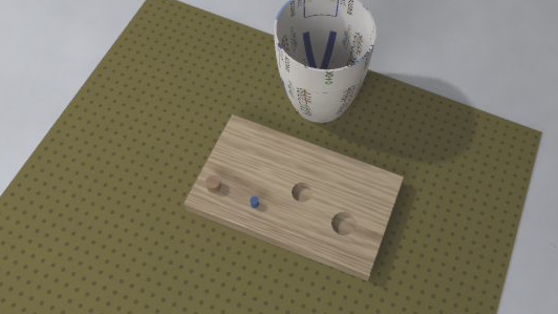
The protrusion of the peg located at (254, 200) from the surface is 0.9 centimeters.
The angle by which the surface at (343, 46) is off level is 81 deg.
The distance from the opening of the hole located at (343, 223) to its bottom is 0.7 centimeters.
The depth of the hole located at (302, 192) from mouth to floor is 0.7 centimeters.
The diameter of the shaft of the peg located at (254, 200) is 0.6 centimeters.
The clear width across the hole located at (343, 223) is 1.9 centimeters.
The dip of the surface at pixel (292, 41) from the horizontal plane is 83 deg.
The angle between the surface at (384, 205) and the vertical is 90 deg.
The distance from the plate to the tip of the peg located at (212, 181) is 1.0 centimeters.
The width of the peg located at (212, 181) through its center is 1.1 centimeters.
